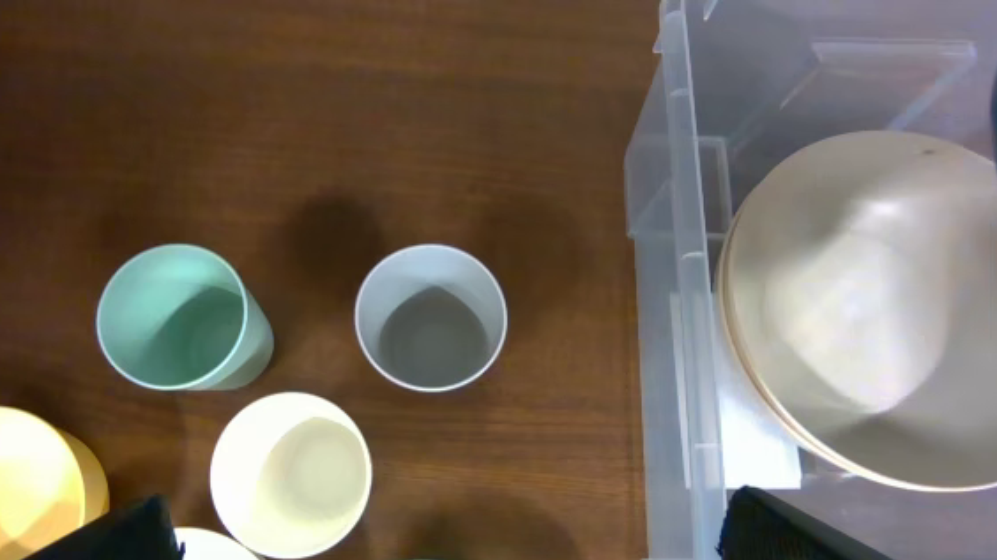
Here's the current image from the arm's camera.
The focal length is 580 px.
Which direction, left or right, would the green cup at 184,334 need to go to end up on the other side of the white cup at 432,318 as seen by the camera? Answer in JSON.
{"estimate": "right"}
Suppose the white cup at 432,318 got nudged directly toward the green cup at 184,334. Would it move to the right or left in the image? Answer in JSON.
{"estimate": "left"}
